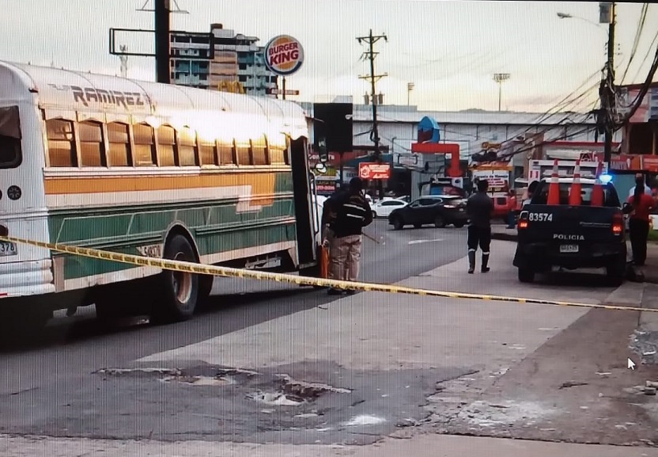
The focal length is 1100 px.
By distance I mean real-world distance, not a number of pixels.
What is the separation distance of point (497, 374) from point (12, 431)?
3838 millimetres

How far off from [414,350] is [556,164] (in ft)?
22.4

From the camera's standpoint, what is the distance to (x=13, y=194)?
31.5ft

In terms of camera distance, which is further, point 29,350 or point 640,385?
point 29,350

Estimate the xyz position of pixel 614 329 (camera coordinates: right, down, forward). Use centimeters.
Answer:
(290, 103, 1116)

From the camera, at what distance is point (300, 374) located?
29.0ft

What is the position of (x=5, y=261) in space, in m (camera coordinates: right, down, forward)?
(-2.81, 0.29, 9.52)

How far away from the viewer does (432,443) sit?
6738 millimetres

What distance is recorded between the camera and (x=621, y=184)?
19.4m

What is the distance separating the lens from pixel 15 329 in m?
11.0

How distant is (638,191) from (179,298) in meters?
7.91

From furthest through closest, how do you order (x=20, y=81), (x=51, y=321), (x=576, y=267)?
(x=576, y=267) > (x=51, y=321) > (x=20, y=81)

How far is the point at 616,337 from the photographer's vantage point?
10.7m

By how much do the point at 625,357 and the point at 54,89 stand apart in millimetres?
5594

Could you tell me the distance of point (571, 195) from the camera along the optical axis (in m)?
15.3

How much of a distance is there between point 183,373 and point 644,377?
3.64 m

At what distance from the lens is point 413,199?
18984 mm

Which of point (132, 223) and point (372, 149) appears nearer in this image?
point (132, 223)

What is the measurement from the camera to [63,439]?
22.3 feet

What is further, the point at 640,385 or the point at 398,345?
the point at 398,345

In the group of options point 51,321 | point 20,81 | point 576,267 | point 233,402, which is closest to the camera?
point 233,402

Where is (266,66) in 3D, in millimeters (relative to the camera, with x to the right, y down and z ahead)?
(-750, -1948, 13258)

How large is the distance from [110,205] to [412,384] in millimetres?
3808
